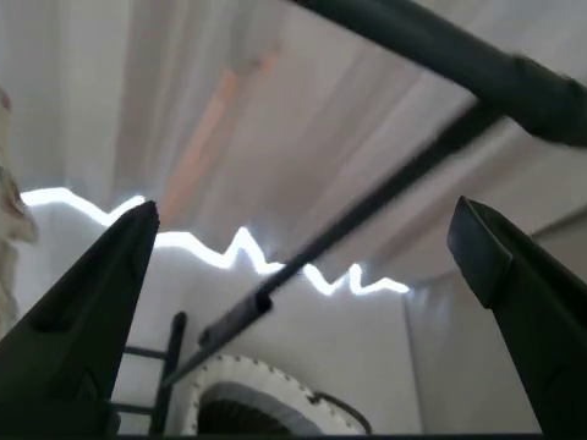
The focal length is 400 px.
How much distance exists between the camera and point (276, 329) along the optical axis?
1304 mm

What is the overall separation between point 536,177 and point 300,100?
617 mm

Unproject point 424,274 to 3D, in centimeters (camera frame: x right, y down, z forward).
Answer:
(48.3, 19.9, 147.6)

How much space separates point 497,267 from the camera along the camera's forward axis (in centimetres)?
17.8

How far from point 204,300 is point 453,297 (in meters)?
0.885

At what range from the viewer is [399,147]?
92.1 centimetres

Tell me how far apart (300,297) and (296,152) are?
24.21 inches

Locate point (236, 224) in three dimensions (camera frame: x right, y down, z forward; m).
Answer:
(-0.177, 0.011, 1.212)

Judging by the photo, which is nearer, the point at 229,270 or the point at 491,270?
the point at 491,270

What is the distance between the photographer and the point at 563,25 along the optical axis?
25.36 inches

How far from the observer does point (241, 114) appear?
856mm

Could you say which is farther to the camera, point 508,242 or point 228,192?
point 228,192

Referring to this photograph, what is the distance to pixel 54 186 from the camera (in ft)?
3.589

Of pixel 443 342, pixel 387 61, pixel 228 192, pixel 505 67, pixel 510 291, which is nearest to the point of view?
pixel 510 291

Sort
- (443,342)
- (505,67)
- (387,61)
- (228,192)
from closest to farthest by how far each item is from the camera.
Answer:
(505,67) → (387,61) → (228,192) → (443,342)

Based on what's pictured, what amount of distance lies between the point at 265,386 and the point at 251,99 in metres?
0.628

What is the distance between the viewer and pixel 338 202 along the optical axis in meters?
1.111

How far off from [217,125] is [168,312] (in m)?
0.587

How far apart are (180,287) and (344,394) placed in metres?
0.657

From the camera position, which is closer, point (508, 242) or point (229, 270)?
point (508, 242)

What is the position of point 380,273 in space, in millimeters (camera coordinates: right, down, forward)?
(321, 194, 1473)

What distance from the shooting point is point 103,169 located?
3.370ft

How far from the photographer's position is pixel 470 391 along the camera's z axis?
4.289 ft
